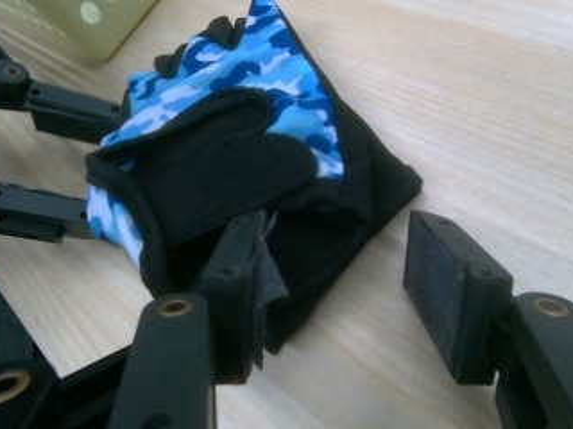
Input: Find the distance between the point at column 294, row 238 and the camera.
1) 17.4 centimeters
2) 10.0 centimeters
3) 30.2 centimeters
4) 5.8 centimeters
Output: 2
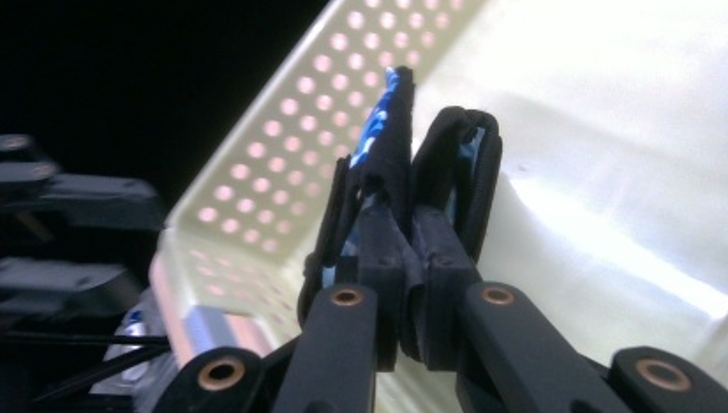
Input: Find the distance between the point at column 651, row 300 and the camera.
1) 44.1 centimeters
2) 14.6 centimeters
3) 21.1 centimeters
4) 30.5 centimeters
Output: 2
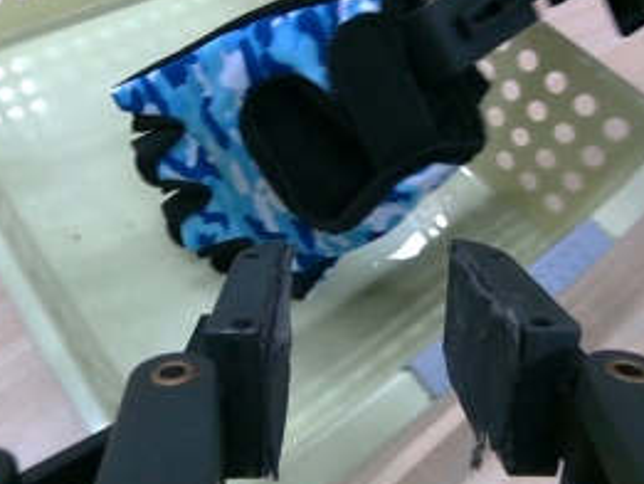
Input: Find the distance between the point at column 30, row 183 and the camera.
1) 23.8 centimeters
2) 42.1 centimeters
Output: 1
